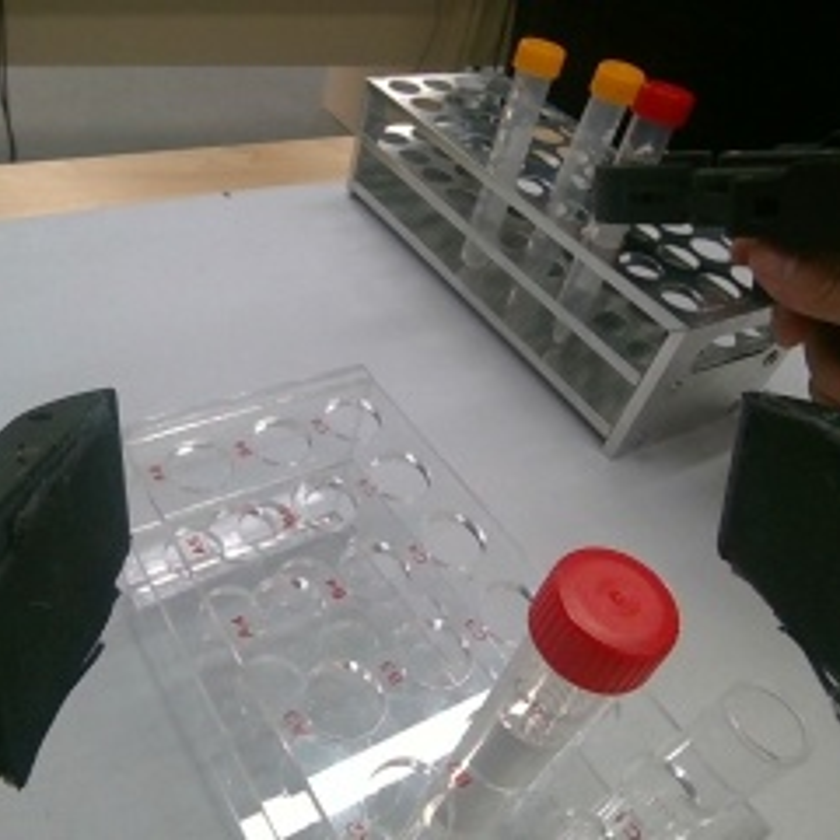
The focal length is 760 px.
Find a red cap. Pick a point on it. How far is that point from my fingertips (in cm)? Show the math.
Where the fingertips would meet: pixel (413, 433), depth ≈ 11.2 cm
Red cap: pixel (607, 621), depth ≈ 11.3 cm
Ahead = object depth − fingertip depth = 11.3 − 11.2 = 0.1 cm
Right of the fingertips ≈ 2.9 cm
Down from the fingertips ≈ 2.8 cm
Straight-line distance = √(ahead² + right² + down²) = √(0.1² + 2.9² + 2.8²) = 4.0 cm
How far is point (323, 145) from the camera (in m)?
0.57
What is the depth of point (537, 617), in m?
0.12
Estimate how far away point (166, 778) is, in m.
0.21
